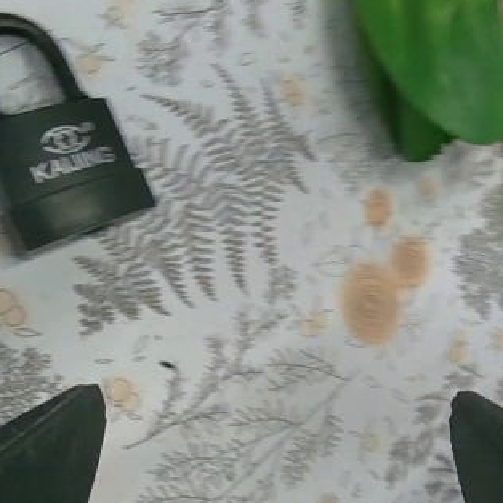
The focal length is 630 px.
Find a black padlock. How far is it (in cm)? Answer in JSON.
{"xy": [71, 178], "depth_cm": 23.3}
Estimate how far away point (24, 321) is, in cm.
24.6
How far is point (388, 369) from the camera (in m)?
0.36
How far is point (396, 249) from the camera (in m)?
0.37
